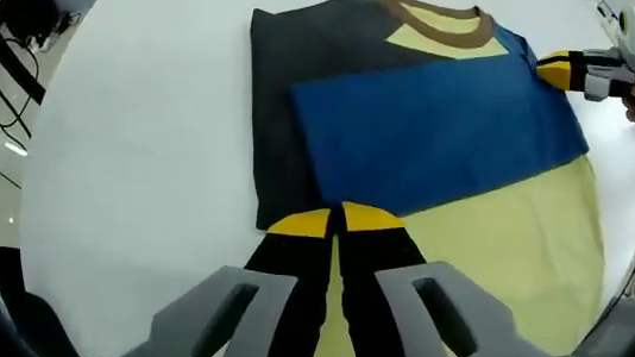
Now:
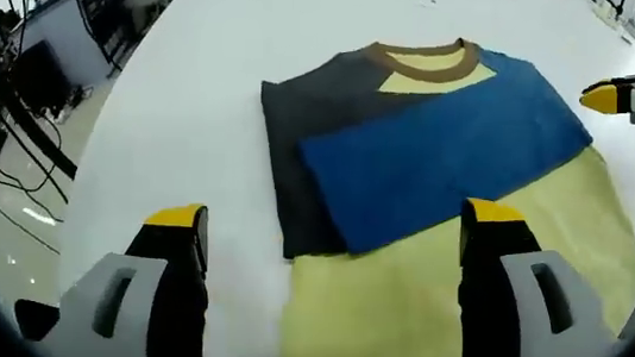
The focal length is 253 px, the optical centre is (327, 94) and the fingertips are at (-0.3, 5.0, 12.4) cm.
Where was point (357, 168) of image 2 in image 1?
[353, 125]
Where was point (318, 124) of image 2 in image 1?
[314, 66]
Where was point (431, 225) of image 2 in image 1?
[427, 206]
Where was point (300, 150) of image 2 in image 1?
[291, 97]
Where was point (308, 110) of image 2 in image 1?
[305, 48]
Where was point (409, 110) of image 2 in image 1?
[417, 69]
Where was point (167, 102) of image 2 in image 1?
[146, 24]
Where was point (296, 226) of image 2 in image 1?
[274, 187]
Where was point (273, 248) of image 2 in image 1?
[244, 210]
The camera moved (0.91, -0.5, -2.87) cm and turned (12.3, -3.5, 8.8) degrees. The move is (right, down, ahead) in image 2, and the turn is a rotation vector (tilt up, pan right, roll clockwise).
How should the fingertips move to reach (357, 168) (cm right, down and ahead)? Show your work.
Same point in image 1: (353, 125)
Lens distortion: small
Without the rotation = (353, 125) rotated by (-12.3, 3.5, -8.8) degrees = (379, 177)
Disparity in x = 379 - 357 = 22 px
Pixels from centre = 379 - 327 = 52 px
Depth = (focal length × move right - pixels from centre × move ahead) / disparity = (253 × 0.91 - 52 × (-2.87)) / 22 = (230.23 - (-149.24)) / 22 = 379.47 / 22 = 17.2 cm
Right of the camera ≈ 2.1 cm
Down from the camera ≈ 5.2 cm
From the fingertips = (right, down, depth) - fingertips = (2.1, 5.2, 17.2) - (-0.3, 5.0, 12.4) = (2.4, 0.2, 4.8) cm
Between the fingers? no
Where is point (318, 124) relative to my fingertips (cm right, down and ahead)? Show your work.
Same point in image 1: (314, 66)
Lens distortion: small
Without the rotation = (314, 66) rotated by (-12.3, 3.5, -8.8) degrees = (330, 121)
Disparity in x = 330 - 318 = 12 px
Pixels from centre = 330 - 327 = 3 px
Depth = (focal length × move right - pixels from centre × move ahead) / disparity = (253 × 0.91 - 3 × (-2.87)) / 12 = (230.23 - (-8.61)) / 12 = 238.84 / 12 = 19.9 cm
Right of the camera = (x - centre x) × depth / focal length = (318 - 327) × 19.9 / 253 = -0.7 cm
Down from the camera = (y - centre y) × depth / focal length = (124 - 94) × 19.9 / 253 = 2.4 cm
From the fingertips = (right, down, depth) - fingertips = (-0.7, 2.4, 19.9) - (-0.3, 5.0, 12.4) = (-0.4, -2.6, 7.5) cm
Between the fingers? no
